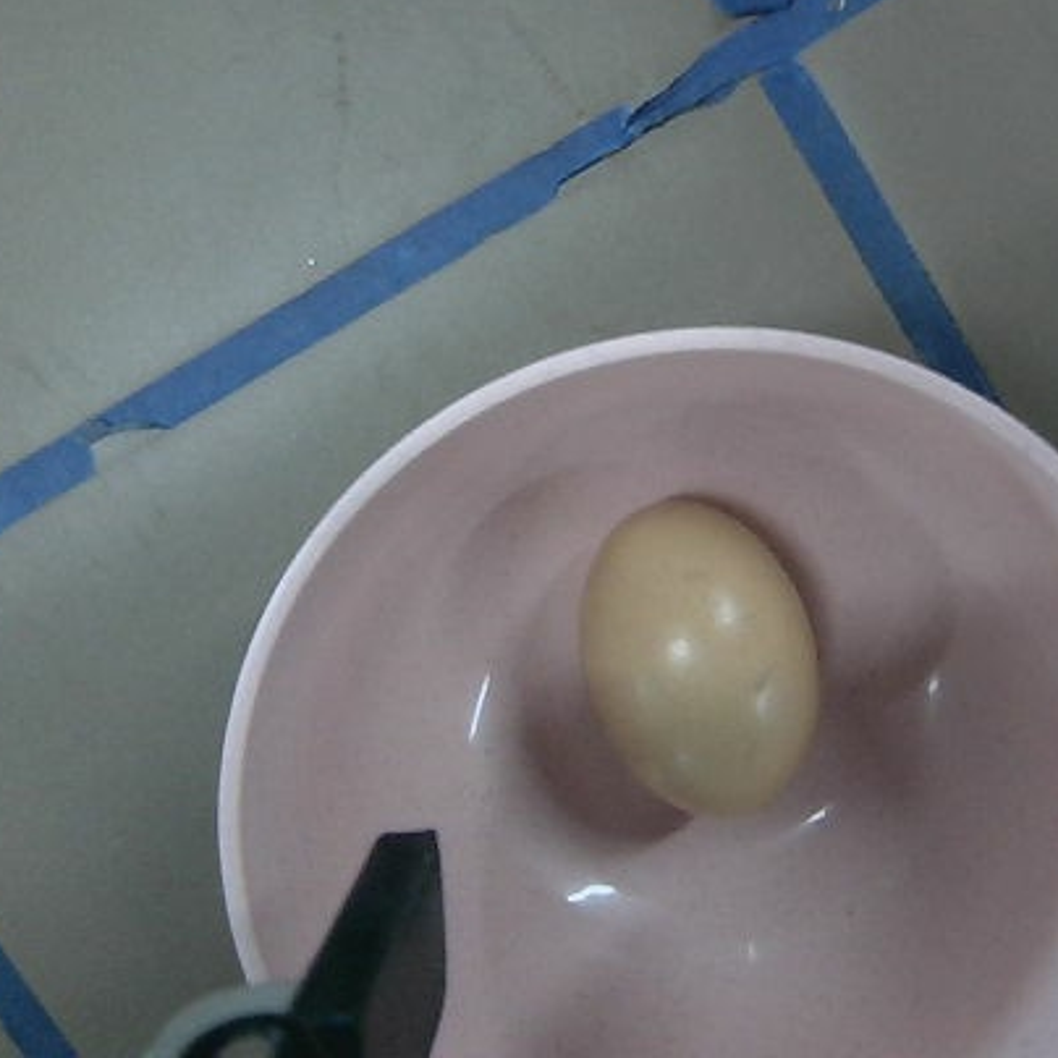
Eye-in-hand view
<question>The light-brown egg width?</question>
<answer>about 4.2 centimeters</answer>
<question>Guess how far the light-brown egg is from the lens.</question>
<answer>about 21.1 centimeters</answer>
